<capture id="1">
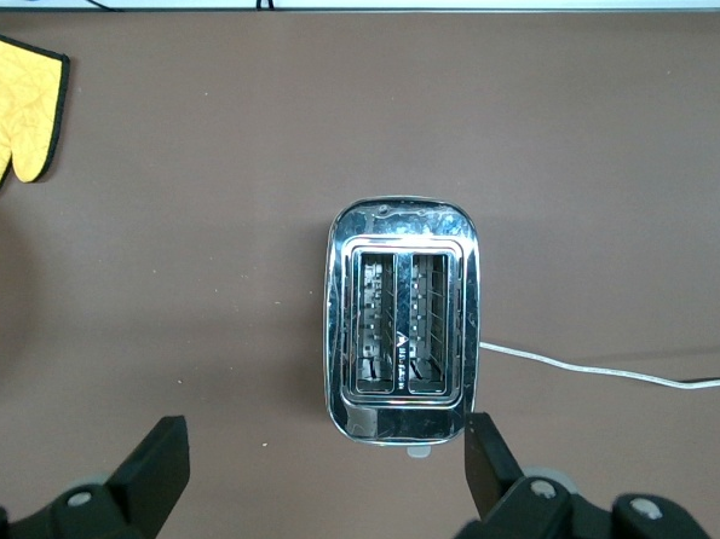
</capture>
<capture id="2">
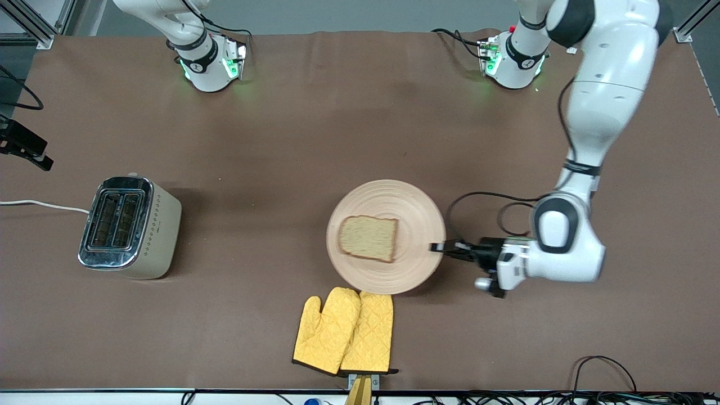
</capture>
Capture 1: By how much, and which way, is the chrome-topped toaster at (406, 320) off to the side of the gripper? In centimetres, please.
Roughly 6.1 cm to the right for the chrome-topped toaster at (406, 320).
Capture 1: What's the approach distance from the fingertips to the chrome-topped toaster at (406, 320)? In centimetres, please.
Estimated 29.6 cm.
